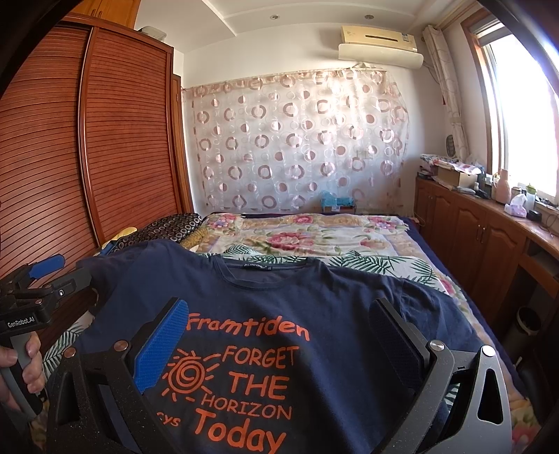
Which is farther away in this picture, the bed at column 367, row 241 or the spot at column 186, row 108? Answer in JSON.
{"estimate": "spot at column 186, row 108"}
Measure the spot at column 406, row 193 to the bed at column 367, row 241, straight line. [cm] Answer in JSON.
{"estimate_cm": 120}
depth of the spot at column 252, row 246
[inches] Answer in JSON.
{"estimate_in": 43}
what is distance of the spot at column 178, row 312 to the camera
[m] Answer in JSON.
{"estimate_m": 0.09}
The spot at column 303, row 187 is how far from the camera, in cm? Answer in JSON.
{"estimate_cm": 206}
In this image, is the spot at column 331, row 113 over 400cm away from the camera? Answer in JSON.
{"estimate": false}
